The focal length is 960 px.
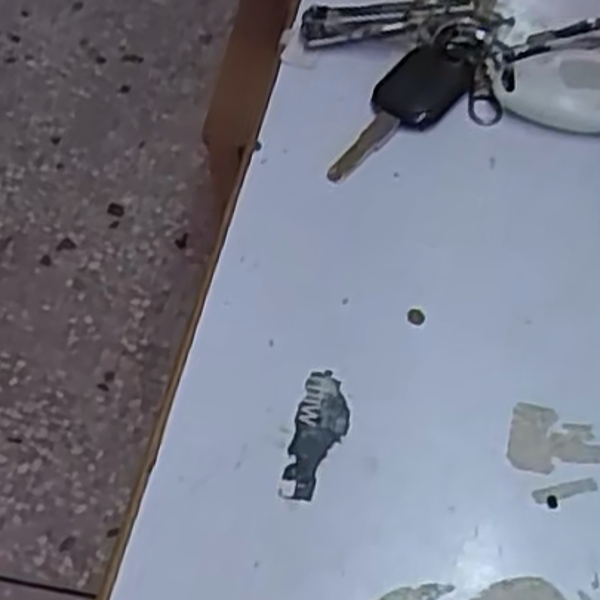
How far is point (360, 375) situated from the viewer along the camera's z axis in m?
0.31

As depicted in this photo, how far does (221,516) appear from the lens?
28.0 centimetres

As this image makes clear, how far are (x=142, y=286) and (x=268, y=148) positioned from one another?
3.092ft

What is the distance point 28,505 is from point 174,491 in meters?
0.88

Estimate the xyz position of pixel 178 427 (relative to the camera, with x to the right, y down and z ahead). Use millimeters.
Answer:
(-39, 41, 303)

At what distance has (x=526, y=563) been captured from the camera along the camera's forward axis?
26.9 centimetres

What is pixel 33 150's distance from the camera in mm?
1475

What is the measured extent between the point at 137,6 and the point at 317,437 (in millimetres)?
1571

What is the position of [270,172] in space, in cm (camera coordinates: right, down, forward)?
(-1.1, -4.8, 36.5)

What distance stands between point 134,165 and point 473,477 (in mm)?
1256

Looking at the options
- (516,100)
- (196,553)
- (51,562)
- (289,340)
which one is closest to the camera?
(196,553)

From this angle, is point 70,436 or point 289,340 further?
point 70,436

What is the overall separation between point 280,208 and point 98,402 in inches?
34.47

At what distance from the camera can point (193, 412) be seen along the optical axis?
30.6cm

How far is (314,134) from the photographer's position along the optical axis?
0.37 m

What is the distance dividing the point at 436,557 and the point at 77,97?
138.9cm

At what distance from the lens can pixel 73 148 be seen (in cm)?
144.7

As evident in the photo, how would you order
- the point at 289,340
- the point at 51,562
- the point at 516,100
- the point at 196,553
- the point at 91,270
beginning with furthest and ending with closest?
the point at 91,270 → the point at 51,562 → the point at 516,100 → the point at 289,340 → the point at 196,553

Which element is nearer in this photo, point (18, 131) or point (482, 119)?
point (482, 119)

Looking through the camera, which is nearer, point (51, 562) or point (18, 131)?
point (51, 562)

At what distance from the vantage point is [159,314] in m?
1.27

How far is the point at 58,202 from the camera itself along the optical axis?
1384 millimetres

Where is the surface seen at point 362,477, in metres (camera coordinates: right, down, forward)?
(0.019, 0.054, 0.288)
